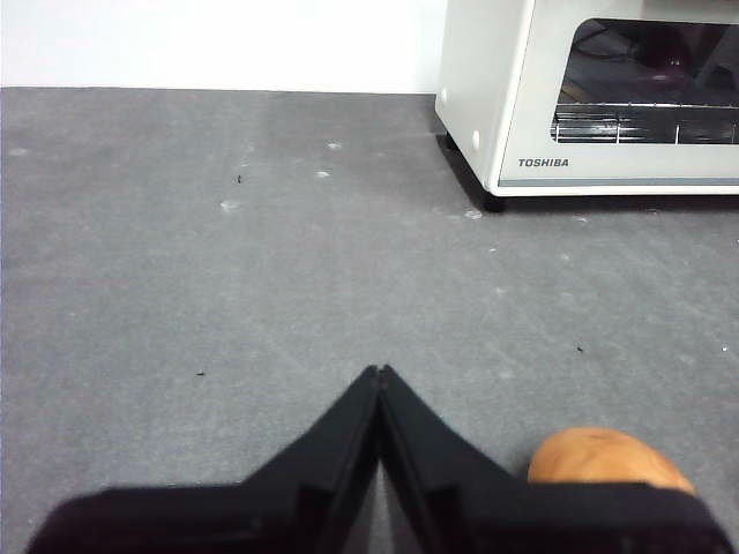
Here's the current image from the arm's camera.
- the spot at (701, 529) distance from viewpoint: 5.1 centimetres
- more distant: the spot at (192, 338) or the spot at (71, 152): the spot at (71, 152)
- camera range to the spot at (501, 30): 38.6 centimetres
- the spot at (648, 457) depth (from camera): 18.9 centimetres
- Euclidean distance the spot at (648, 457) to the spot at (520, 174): 27.5 centimetres
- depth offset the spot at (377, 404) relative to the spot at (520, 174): -31.2 centimetres
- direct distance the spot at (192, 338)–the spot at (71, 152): 31.5 centimetres
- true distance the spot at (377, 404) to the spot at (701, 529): 6.5 centimetres
